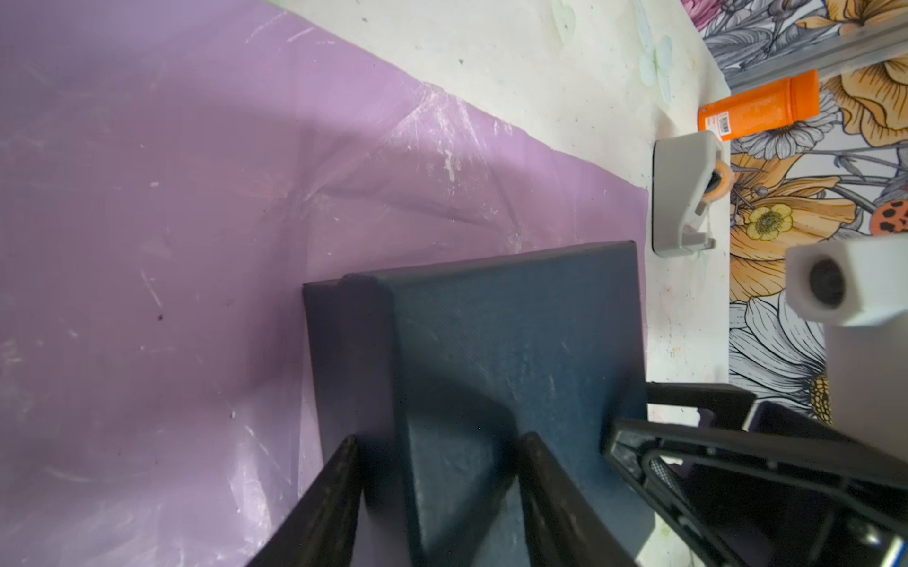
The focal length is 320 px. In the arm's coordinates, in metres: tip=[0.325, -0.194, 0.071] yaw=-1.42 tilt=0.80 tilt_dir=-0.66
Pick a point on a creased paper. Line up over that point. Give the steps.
Creased paper: at (147, 196)
Where the gripper would land: (440, 457)
Error right in the image ≈ -0.072 m
Error up in the image ≈ 0.075 m
Image right, in the arm's axes = (cos(yaw), sin(yaw)) = (cos(-1.42), sin(-1.42)) = (0.150, -0.989)
Image up, in the arm's axes = (-sin(yaw), cos(yaw)) = (0.989, 0.150)
Move = error right · image right + error up · image up = -0.072 · (0.150, -0.989) + 0.075 · (0.989, 0.150) = (0.063, 0.082) m
Target = tip + move = (0.325, -0.194) + (0.063, 0.082) = (0.388, -0.112) m
Length of the move = √(0.063² + 0.082²) = 0.103 m
Lined up to begin with (within 0.02 m)? 0.103 ≥ 0.02, so no
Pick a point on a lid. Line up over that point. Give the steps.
Lid: at (516, 333)
Where the gripper would land: (440, 457)
Error right in the image ≈ 0.020 m
Error up in the image ≈ 0.033 m
Image right, in the arm's axes = (cos(yaw), sin(yaw)) = (cos(-1.42), sin(-1.42)) = (0.150, -0.989)
Image up, in the arm's axes = (-sin(yaw), cos(yaw)) = (0.989, 0.150)
Move = error right · image right + error up · image up = 0.020 · (0.150, -0.989) + 0.033 · (0.989, 0.150) = (0.036, -0.015) m
Target = tip + move = (0.325, -0.194) + (0.036, -0.015) = (0.361, -0.209) m
Length of the move = √(0.036² + (-0.015)²) = 0.039 m
Lined up to begin with (within 0.02 m)? 0.039 ≥ 0.02, so no
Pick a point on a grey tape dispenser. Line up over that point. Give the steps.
Grey tape dispenser: at (682, 196)
Where the gripper would land: (440, 457)
Error right in the image ≈ 0.334 m
Error up in the image ≈ 0.134 m
Image right, in the arm's axes = (cos(yaw), sin(yaw)) = (cos(-1.42), sin(-1.42)) = (0.150, -0.989)
Image up, in the arm's axes = (-sin(yaw), cos(yaw)) = (0.989, 0.150)
Move = error right · image right + error up · image up = 0.334 · (0.150, -0.989) + 0.134 · (0.989, 0.150) = (0.183, -0.310) m
Target = tip + move = (0.325, -0.194) + (0.183, -0.310) = (0.508, -0.504) m
Length of the move = √(0.183² + (-0.310)²) = 0.360 m
Lined up to begin with (within 0.02 m)? 0.360 ≥ 0.02, so no
